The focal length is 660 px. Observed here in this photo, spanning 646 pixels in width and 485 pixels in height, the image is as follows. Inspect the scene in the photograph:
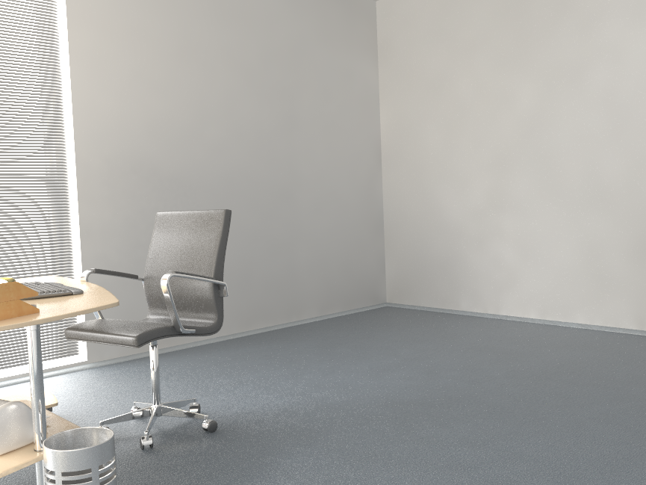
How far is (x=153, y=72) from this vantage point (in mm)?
4797

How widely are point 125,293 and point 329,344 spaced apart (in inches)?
59.8

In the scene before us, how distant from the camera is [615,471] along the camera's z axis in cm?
253

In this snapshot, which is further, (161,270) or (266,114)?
(266,114)

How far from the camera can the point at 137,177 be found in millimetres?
4724

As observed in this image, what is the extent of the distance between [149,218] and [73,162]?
0.66m

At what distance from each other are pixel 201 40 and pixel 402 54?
2.08 m

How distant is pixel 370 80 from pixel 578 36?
2022 mm

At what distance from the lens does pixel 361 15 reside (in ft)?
20.7

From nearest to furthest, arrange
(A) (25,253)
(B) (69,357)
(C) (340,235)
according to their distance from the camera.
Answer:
1. (A) (25,253)
2. (B) (69,357)
3. (C) (340,235)

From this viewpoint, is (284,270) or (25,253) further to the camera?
(284,270)

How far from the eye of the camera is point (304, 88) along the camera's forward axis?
229 inches

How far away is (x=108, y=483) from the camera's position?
6.61 ft

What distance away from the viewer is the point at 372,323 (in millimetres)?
5715

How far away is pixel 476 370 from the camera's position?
159 inches

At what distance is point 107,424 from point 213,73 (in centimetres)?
299

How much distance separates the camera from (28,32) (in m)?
4.26

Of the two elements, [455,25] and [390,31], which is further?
[390,31]

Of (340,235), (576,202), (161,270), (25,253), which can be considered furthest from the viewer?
(340,235)

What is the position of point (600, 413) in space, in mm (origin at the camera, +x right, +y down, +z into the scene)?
(1324, 817, 3179)

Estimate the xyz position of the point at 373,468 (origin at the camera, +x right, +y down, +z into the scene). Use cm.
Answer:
(20, 90, 263)

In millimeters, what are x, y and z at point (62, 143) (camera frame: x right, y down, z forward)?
(-1745, -665, 4419)

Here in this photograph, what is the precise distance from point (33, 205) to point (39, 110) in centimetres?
62
